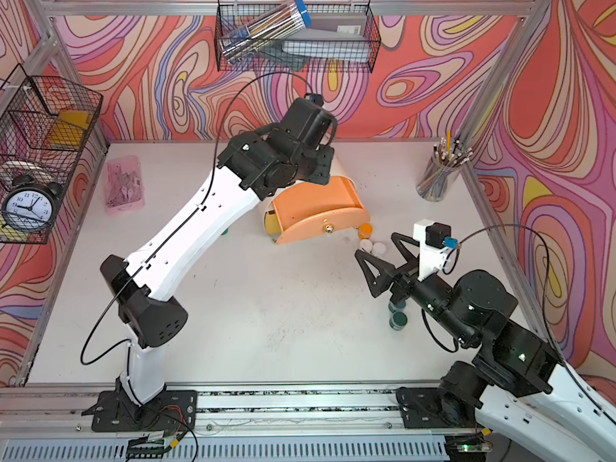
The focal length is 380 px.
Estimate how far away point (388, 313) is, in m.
0.88
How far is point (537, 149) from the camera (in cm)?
92.2
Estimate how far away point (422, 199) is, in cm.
108.2
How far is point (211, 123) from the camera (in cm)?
121.0
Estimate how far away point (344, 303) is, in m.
0.89
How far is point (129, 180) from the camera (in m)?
1.11
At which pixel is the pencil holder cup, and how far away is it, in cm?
(448, 155), 96.8 cm
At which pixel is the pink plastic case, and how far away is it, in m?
(122, 186), 1.091 m
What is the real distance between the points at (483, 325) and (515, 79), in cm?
77.5
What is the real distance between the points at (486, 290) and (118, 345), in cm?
50.0
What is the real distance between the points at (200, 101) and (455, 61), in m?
0.74
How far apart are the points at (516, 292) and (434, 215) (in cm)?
26.1
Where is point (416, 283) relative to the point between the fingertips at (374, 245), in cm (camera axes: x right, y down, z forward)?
4.2, 4.6, -8.6
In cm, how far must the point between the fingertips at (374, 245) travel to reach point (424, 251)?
11.5
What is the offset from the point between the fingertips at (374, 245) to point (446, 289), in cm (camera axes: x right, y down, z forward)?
8.3, 5.1, -10.1
